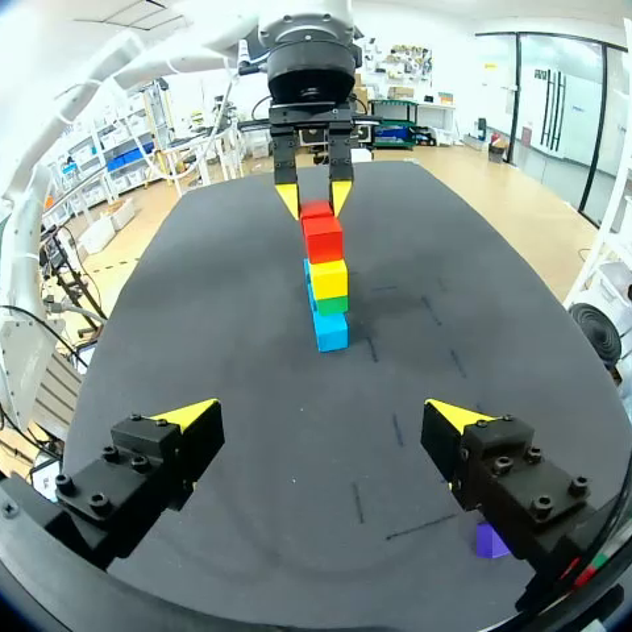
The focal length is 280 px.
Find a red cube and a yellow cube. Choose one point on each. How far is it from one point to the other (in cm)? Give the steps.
Red cube: pixel (321, 231), depth ≈ 22.1 cm
Yellow cube: pixel (328, 275), depth ≈ 23.4 cm
Offset in the image plane ≈ 3.6 cm
Depth offset = 23.4 - 22.1 = 1.3 cm
Distance = sqrt(offset in the image plane^2 + depth offset^2) = sqrt(3.6^2 + 1.3^2) = 3.8 cm
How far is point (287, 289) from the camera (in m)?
0.353
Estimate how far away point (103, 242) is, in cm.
209.2
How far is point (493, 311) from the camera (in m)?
0.305
